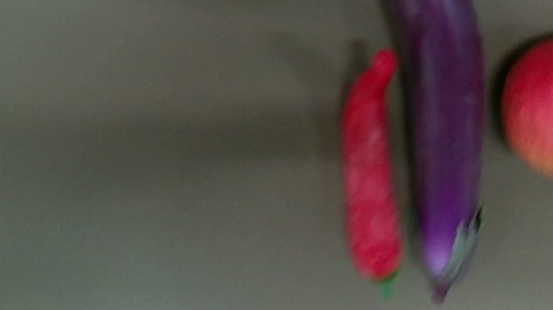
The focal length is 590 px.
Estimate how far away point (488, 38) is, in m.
0.34
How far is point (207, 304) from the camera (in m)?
0.38
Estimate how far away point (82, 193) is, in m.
0.34
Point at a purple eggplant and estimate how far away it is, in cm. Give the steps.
Location: (430, 8)
Opposite edges: (407, 108), (484, 97)
Size in the image = sqrt((484 - 407)^2 + (108 - 97)^2) = 78 px
Physical size: about 4.1 cm
Distance from the camera = focal length * physical size / size in the image = 590 * 4.1 / 78 = 31.0 cm
